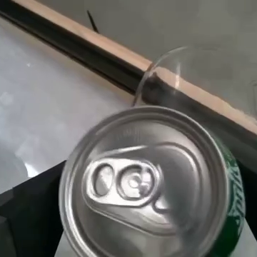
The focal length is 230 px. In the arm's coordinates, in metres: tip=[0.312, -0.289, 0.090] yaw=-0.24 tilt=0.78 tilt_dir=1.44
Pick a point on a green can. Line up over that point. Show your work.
Green can: pixel (144, 189)
Where the gripper would land: (156, 167)
Gap right in the image ~ -0.004 m
Gap up in the image ~ -0.014 m
Image right, in the arm's axes = (cos(yaw), sin(yaw)) = (cos(-0.24), sin(-0.24)) = (0.971, -0.238)
Image up, in the arm's axes = (-sin(yaw), cos(yaw)) = (0.238, 0.971)
Move = gap right * image right + gap up * image up = -0.004 * (0.971, -0.238) + (-0.014) * (0.238, 0.971) = (-0.007, -0.013) m
New position = tip + move = (0.312, -0.289) + (-0.007, -0.013) = (0.305, -0.302) m
Distance to move = sqrt((-0.007)**2 + (-0.013)**2) = 0.015 m
Lined up already (within 0.02 m)? 0.015 < 0.02, so yes
